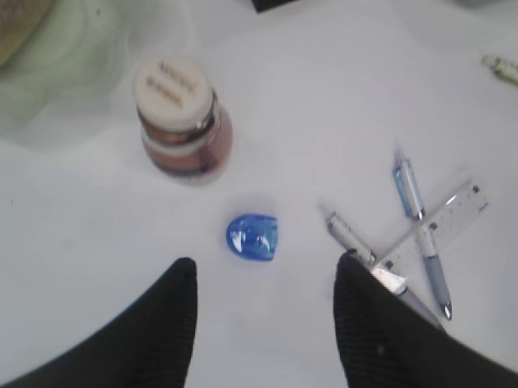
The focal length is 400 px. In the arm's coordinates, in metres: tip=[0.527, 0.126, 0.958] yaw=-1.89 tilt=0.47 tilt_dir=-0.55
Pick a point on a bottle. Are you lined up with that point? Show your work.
Bottle: at (186, 132)
Going straight down, the gripper lands at: (234, 242)
Gap right in the picture ≈ -0.030 m
Gap up in the picture ≈ 0.059 m
Picture right, in the arm's axes = (cos(yaw), sin(yaw)) = (cos(-1.89), sin(-1.89)) = (-0.314, -0.949)
Picture up, in the arm's axes = (-sin(yaw), cos(yaw)) = (0.949, -0.314)
Move = gap right · picture right + gap up · picture up = -0.030 · (-0.314, -0.949) + 0.059 · (0.949, -0.314) = (0.065, 0.010) m
New position = tip + move = (0.527, 0.126) + (0.065, 0.010) = (0.592, 0.136) m
Distance to move = √(0.065² + 0.010²) = 0.066 m
Lined up (within 0.02 m)? 0.066 ≥ 0.02, so no
